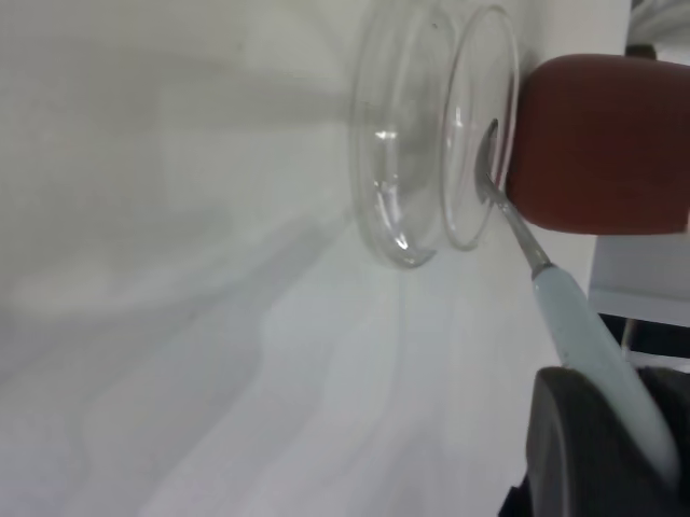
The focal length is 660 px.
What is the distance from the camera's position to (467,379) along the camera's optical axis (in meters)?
0.34

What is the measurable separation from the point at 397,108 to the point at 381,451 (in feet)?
0.41

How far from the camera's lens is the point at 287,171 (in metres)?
0.16

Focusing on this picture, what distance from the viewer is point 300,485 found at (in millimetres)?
193

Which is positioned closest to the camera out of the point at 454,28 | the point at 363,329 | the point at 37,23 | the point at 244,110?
the point at 37,23

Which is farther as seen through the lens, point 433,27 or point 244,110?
point 433,27

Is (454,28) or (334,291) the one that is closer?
(334,291)

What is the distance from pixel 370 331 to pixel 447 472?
0.492ft

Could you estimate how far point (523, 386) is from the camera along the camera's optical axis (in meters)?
0.48

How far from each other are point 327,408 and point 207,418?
0.06m

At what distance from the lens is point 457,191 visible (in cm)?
27.5

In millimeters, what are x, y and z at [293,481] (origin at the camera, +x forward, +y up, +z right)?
(189, -62, -17)

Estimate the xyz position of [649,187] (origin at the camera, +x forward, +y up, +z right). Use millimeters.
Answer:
(307, 36, 137)

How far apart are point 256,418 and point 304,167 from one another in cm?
6.4

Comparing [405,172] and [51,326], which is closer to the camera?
[51,326]

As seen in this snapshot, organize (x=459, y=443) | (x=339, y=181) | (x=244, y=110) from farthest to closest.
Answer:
(x=459, y=443), (x=339, y=181), (x=244, y=110)

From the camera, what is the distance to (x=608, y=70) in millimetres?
322

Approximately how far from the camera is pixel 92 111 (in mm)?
105

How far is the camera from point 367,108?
0.19 metres

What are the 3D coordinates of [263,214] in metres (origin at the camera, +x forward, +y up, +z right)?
(0.152, 0.012, -0.020)

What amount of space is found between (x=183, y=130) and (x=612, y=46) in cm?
63.3

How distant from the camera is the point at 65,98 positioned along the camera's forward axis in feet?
0.33

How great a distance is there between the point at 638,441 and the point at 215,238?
87 mm
